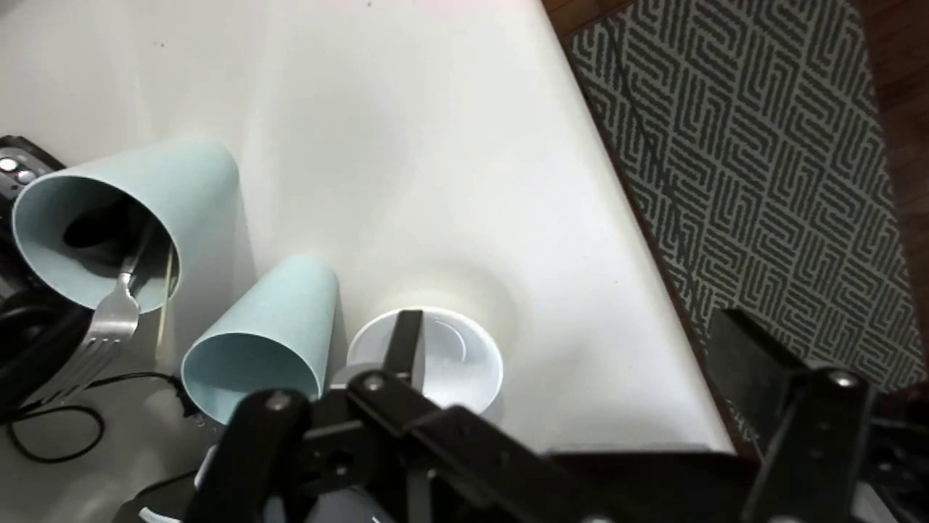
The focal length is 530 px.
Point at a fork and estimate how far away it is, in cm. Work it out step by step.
Pixel: (114, 322)
Opposite edges: (96, 308), (134, 331)
Span in the image = √((134 - 96)² + (331 - 308)²) = 44 px
True span ≈ 2.6 cm
Distance = focal length × true span / span in the image = 530 × 2.6 / 44 = 31.3 cm
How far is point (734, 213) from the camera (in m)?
1.410
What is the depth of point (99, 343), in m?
0.330
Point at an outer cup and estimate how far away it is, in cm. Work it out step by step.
Pixel: (259, 351)
Opposite edges: (208, 415), (338, 290)
Span in the image = √((338 - 208)² + (415 - 290)²) = 180 px
True span ≈ 12.9 cm
Distance = focal length × true span / span in the image = 530 × 12.9 / 180 = 38.0 cm
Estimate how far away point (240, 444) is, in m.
0.096
